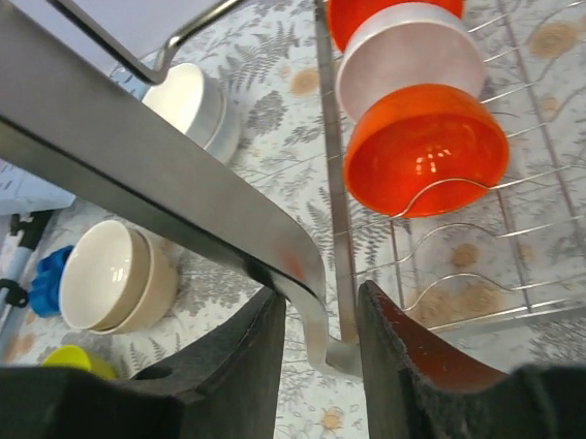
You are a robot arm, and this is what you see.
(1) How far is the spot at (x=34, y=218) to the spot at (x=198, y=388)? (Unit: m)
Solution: They're about 0.740 m apart.
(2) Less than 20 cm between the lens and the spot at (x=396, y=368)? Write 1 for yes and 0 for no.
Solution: 1
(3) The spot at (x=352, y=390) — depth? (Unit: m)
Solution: Maybe 0.360 m.
